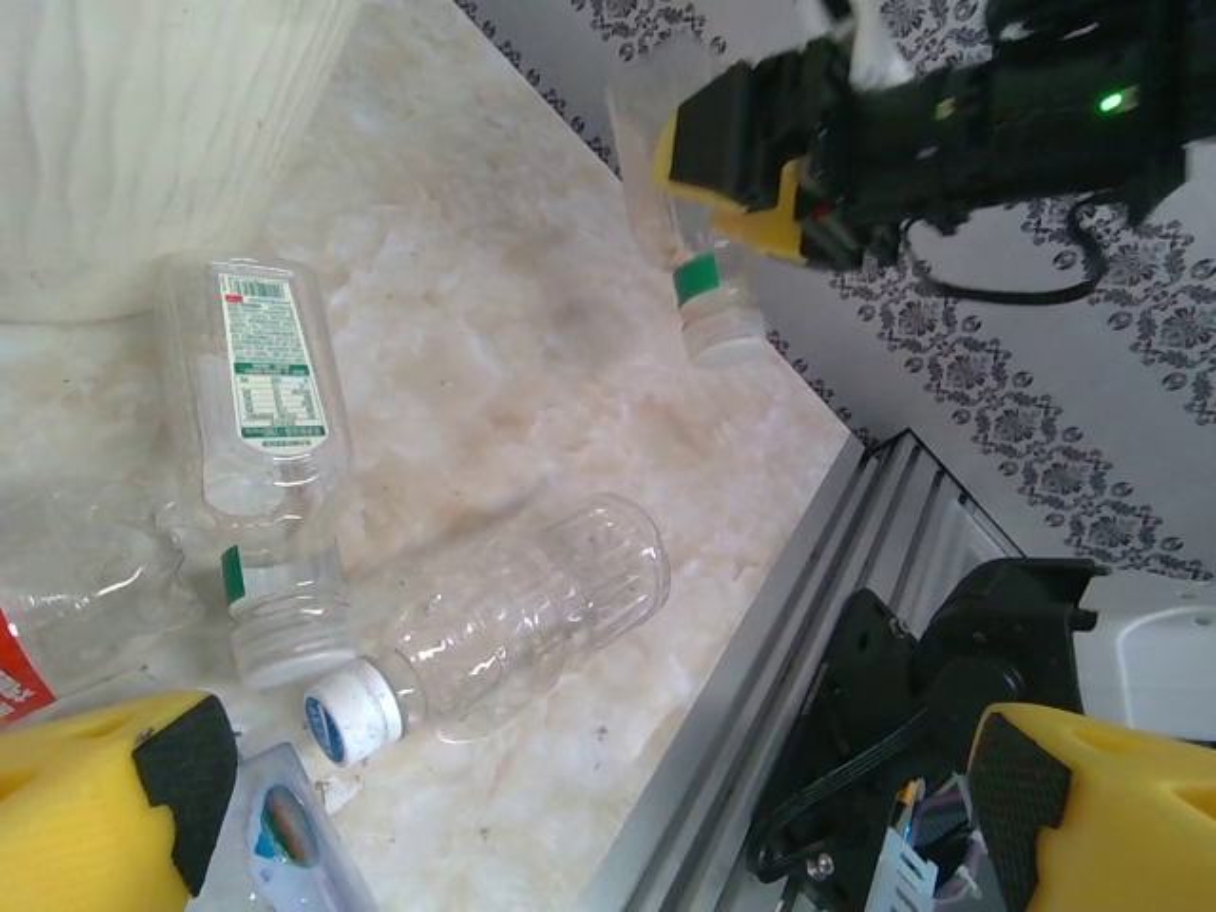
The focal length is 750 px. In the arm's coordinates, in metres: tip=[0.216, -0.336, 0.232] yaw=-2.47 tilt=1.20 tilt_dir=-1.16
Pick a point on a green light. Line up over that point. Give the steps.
Green light: pixel (1106, 99)
Going straight down, the gripper lands: below the image
Gap right in the image ~ 0.153 m
Gap up in the image ~ 0.216 m
Image right, in the arm's axes = (cos(yaw), sin(yaw)) = (cos(-2.47), sin(-2.47)) = (-0.783, -0.622)
Image up, in the arm's axes = (-sin(yaw), cos(yaw)) = (0.622, -0.783)
Move = gap right * image right + gap up * image up = 0.153 * (-0.783, -0.622) + 0.216 * (0.622, -0.783) = (0.015, -0.264) m
Goal = tip + move = (0.216, -0.336) + (0.015, -0.264) = (0.231, -0.600) m
Distance to move = sqrt(0.015**2 + (-0.264)**2) = 0.264 m
Lined up to begin with (within 0.02 m)? 0.264 >= 0.02, so no
